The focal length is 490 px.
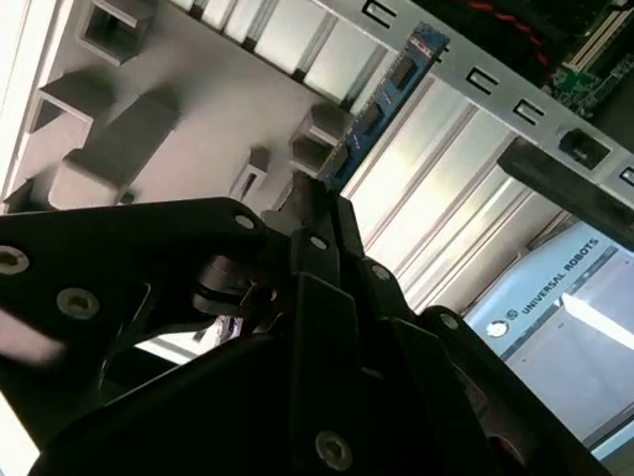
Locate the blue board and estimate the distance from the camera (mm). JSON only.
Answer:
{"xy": [386, 95], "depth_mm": 151}

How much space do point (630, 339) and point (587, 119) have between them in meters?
0.212

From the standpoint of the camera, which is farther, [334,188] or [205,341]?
[205,341]

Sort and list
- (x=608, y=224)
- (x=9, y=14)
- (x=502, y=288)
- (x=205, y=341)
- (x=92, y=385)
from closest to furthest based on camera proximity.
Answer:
(x=92, y=385)
(x=608, y=224)
(x=9, y=14)
(x=502, y=288)
(x=205, y=341)

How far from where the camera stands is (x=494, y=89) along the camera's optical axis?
179 millimetres

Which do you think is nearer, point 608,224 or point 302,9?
point 608,224

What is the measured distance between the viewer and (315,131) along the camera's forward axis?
31.5 cm

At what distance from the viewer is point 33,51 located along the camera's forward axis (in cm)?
32.3

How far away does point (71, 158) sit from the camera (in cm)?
21.7

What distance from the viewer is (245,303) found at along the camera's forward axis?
0.370 ft

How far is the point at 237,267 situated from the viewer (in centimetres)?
10.9

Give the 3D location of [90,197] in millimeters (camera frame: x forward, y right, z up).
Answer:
(222, -106, 19)

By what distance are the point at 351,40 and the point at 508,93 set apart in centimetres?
17.5

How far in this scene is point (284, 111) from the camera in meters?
0.345

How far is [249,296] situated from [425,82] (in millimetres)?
276

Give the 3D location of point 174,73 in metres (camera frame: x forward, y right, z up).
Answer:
(0.328, -0.097, 0.112)

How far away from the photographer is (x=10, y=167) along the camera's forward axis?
0.366 m

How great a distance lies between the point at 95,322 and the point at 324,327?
1.56 inches
